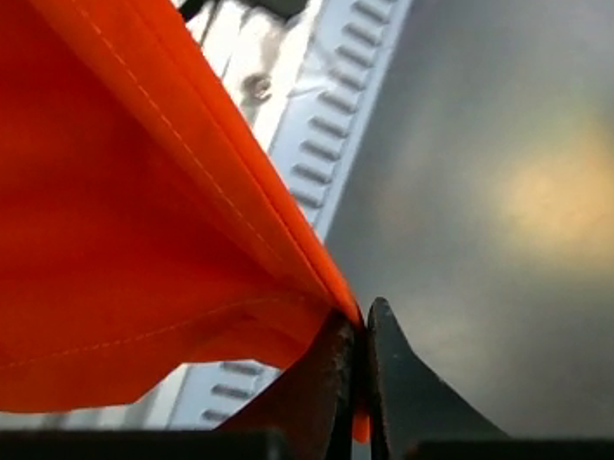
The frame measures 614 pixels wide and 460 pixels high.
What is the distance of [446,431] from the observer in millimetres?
77

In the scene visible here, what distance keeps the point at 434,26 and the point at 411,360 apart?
252 millimetres

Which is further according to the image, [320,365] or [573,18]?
[573,18]

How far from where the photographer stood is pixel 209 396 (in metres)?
0.295

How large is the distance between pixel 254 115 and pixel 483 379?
0.628 ft

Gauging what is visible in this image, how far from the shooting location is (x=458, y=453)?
0.110 feet

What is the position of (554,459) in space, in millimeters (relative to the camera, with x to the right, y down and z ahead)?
(12, 11, 32)

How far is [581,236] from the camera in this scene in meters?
0.382

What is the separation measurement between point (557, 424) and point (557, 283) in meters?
0.087

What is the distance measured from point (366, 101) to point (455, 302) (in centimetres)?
11.6

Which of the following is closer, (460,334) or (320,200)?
(320,200)

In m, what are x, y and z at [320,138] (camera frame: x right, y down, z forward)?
(0.006, -0.041, 0.301)

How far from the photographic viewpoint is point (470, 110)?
337 millimetres

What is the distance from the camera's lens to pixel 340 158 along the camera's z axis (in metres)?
0.307

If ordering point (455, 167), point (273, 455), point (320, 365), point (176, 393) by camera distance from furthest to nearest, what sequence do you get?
point (455, 167)
point (176, 393)
point (320, 365)
point (273, 455)

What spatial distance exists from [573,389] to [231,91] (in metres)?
0.270

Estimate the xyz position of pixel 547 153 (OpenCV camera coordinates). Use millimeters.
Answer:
(132, -42, 363)

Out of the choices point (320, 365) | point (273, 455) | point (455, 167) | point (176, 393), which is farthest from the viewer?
point (455, 167)

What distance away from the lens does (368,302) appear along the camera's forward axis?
0.325 metres

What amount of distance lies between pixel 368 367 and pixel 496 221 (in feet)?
0.872

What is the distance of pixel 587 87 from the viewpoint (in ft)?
1.213

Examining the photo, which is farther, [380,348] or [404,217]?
[404,217]

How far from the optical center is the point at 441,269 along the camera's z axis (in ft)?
1.125
